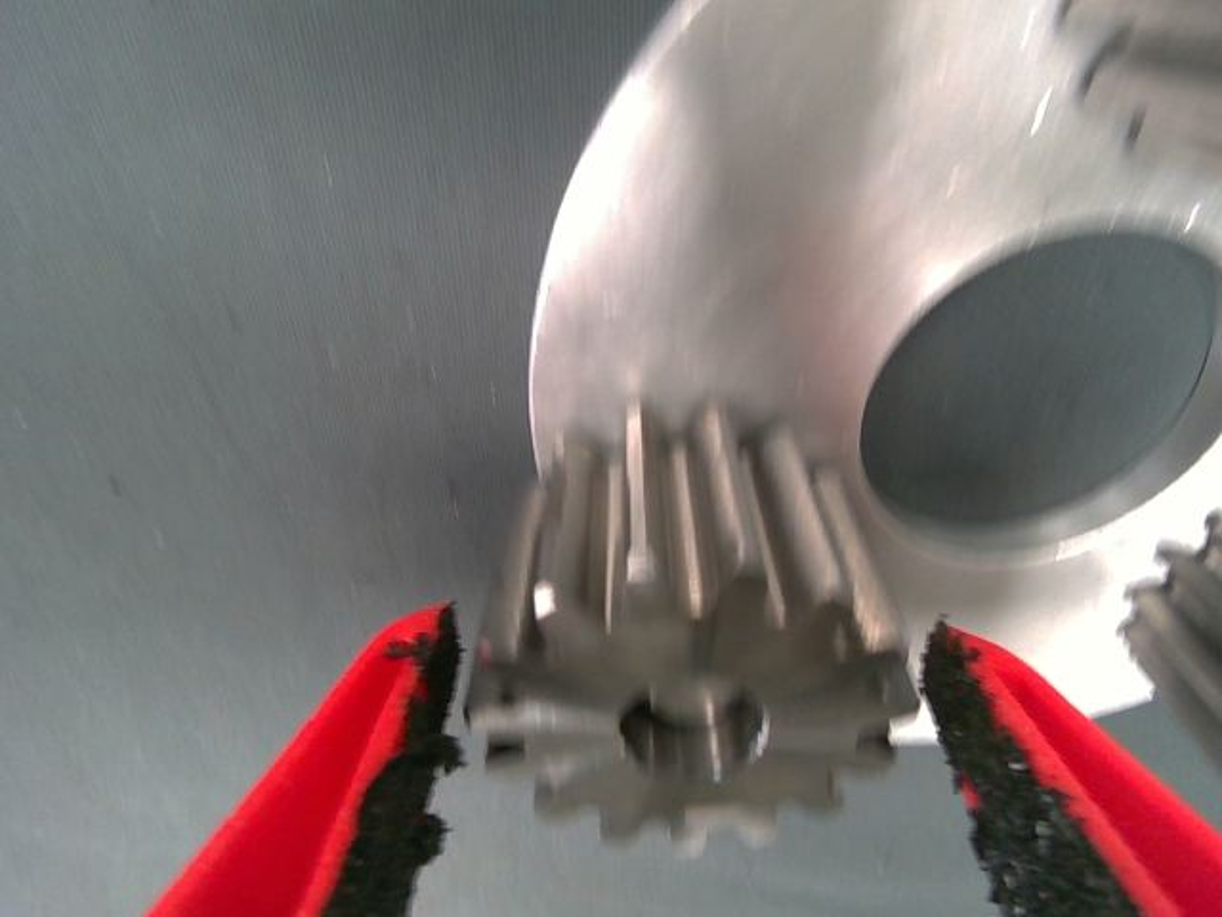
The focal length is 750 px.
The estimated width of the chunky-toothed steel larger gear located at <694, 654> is 47mm.
